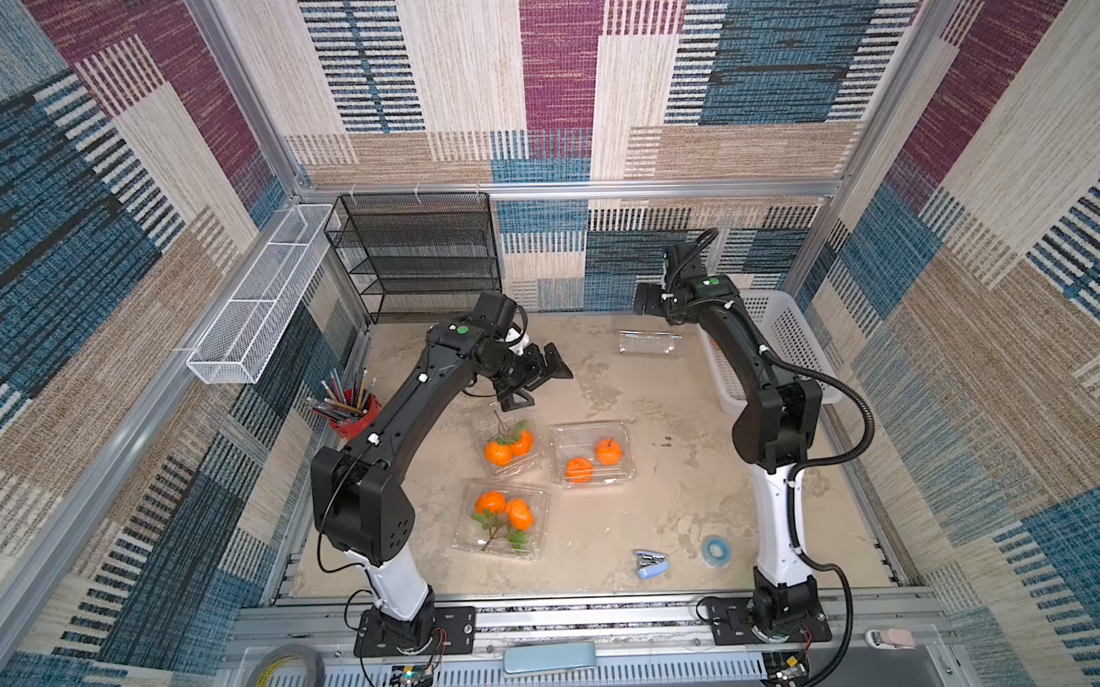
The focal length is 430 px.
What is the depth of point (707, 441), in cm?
97.8
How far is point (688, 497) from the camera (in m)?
0.899
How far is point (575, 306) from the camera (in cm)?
126.0
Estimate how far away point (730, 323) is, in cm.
66.7
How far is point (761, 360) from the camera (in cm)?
61.9
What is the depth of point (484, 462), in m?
0.889
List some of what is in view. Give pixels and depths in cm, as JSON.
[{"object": "orange in middle container", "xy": [608, 451], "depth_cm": 91.3}, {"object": "blue tape roll", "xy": [716, 552], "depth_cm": 83.0}, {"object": "orange in middle container", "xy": [579, 469], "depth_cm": 88.8}]
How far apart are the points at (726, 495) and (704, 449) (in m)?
0.108
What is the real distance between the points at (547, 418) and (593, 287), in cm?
40.5
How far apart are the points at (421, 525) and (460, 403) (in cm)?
29.0
